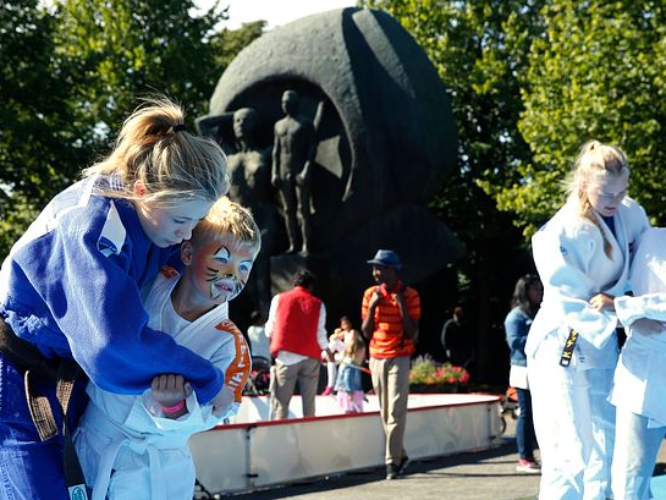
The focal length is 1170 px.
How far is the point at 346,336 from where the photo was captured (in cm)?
1590

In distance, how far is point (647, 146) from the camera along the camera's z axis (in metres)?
24.0

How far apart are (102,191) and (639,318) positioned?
3.12 meters

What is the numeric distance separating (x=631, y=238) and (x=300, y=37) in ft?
47.7

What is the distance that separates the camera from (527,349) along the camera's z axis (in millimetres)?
5642

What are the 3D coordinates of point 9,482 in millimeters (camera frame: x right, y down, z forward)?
(-849, 609, 3078)

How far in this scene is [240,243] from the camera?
340 centimetres

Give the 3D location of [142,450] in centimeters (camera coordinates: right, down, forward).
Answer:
(-52, 55, 323)

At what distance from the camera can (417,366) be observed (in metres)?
18.1

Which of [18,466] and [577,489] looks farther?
[577,489]

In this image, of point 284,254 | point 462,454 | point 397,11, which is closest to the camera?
point 462,454

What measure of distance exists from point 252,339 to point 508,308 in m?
18.3

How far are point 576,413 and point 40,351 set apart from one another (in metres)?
2.90

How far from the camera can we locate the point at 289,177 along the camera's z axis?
19.2 meters

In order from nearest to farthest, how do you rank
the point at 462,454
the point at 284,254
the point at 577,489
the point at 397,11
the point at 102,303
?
the point at 102,303 < the point at 577,489 < the point at 462,454 < the point at 284,254 < the point at 397,11

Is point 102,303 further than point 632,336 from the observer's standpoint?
No

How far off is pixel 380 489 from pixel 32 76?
81.9 ft

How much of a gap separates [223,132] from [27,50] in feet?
47.5

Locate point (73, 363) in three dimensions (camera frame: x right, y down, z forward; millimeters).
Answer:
(-704, 309, 3188)

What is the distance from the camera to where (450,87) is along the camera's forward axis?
3560cm

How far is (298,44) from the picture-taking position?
19.6 metres

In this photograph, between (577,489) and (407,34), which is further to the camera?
(407,34)

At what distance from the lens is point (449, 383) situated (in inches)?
697
